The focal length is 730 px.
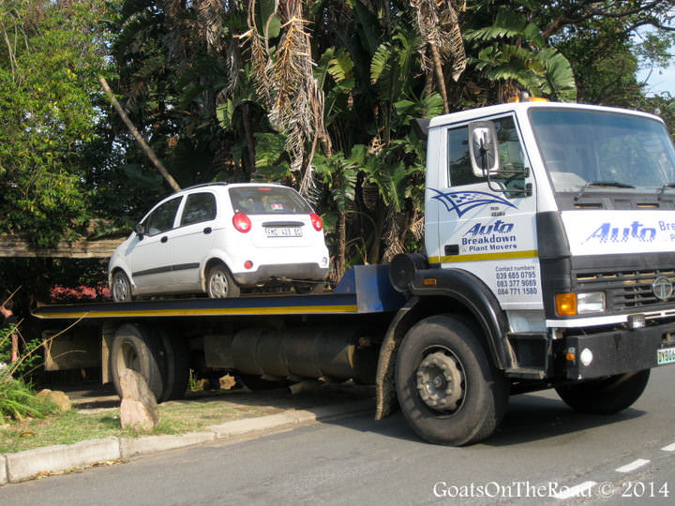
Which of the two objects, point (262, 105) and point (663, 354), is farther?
point (262, 105)

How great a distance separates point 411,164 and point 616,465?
30.8 feet

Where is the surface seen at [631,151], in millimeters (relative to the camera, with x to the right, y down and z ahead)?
(2538, -878, 6289)

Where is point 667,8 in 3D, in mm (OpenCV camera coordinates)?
(7508, -5548, 16547)

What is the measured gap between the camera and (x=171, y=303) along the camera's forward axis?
891cm

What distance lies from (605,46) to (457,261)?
44.4 ft

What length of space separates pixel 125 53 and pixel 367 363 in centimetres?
1302

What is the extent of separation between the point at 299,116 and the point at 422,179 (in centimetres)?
277

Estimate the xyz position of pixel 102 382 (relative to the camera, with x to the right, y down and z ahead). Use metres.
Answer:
(-3.55, 1.96, 11.01)

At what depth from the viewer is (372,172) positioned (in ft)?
43.0

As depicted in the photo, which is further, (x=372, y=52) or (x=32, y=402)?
(x=372, y=52)

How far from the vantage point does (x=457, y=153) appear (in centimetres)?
650

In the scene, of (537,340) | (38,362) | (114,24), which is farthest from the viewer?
(114,24)

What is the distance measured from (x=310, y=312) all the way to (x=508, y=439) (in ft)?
7.18

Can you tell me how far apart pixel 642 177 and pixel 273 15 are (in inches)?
322

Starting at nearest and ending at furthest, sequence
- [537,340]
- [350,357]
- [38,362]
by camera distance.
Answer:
[537,340] → [350,357] → [38,362]

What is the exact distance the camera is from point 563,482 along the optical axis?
16.4ft

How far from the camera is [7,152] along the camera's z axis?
41.7 ft

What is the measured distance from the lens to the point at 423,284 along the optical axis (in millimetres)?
6398

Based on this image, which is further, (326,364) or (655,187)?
(326,364)

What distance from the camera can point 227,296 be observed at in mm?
8852

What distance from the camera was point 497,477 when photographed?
17.1 ft

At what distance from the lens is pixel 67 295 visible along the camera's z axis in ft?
61.6
